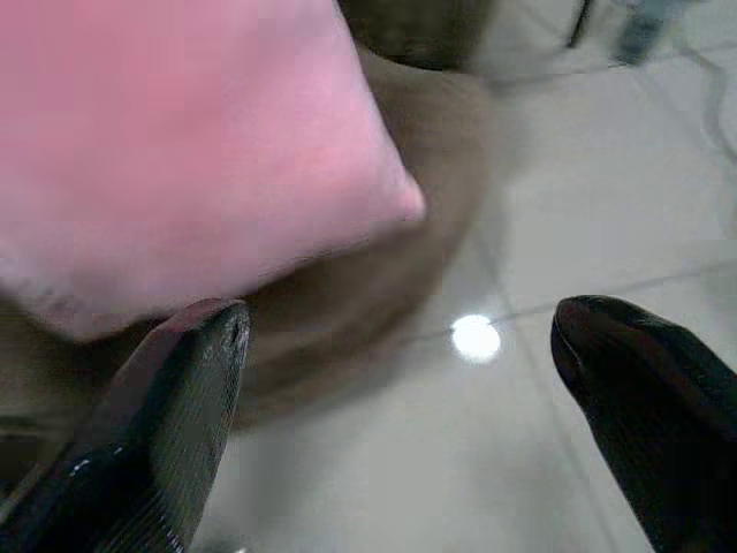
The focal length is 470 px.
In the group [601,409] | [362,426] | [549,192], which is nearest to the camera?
[601,409]

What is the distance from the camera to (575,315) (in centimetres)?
9.2

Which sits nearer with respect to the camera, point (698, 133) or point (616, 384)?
point (616, 384)

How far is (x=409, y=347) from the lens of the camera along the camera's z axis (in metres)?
0.82

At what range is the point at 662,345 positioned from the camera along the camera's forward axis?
2.79 inches

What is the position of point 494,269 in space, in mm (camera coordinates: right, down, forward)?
(240, -8, 875)

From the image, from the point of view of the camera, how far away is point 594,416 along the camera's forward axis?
0.09m

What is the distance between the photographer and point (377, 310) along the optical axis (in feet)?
1.51

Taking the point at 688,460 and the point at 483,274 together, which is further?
the point at 483,274

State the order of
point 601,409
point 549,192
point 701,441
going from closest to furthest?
1. point 701,441
2. point 601,409
3. point 549,192

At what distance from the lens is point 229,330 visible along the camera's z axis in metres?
0.09

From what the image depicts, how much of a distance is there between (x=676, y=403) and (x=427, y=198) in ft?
1.35

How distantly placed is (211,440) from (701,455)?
0.07 m

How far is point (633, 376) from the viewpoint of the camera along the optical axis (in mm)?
74

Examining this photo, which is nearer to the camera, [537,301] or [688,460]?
[688,460]

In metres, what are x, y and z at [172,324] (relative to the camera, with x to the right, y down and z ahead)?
(-0.034, 0.009, 0.081)

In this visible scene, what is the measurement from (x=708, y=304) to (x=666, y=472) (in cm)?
97.1

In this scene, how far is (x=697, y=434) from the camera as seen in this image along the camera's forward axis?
2.45 inches

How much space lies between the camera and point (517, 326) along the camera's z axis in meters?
0.83

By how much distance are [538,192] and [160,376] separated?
972mm

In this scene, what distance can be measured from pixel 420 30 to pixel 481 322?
0.52 metres

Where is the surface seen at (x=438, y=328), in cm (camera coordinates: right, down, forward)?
(12.7, 9.9, 83.2)

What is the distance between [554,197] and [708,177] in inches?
13.19
